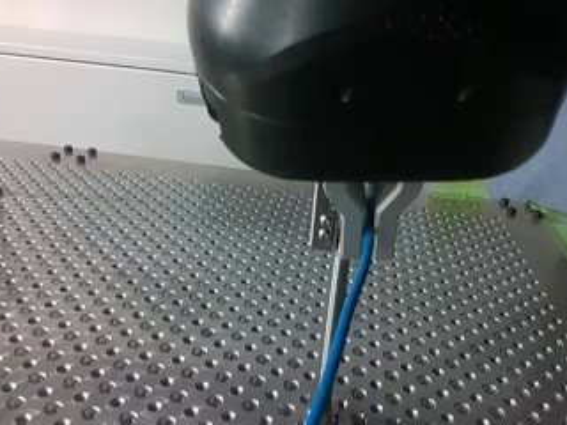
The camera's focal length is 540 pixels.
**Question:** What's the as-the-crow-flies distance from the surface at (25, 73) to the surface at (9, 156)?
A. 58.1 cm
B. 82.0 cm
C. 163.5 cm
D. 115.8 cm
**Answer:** A

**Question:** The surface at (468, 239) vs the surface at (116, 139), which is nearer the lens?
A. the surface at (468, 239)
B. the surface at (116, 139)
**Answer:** A

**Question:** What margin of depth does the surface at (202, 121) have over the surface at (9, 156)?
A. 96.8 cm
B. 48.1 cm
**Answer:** B

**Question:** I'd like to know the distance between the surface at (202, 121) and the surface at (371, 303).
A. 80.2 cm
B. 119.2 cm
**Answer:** A

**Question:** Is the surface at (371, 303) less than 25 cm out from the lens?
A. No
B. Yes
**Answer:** A

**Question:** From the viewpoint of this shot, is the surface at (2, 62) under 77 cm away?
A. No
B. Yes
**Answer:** A

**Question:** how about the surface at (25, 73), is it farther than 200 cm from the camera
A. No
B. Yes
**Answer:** A

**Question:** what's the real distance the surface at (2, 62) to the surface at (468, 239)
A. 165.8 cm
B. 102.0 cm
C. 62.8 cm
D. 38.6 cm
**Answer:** B

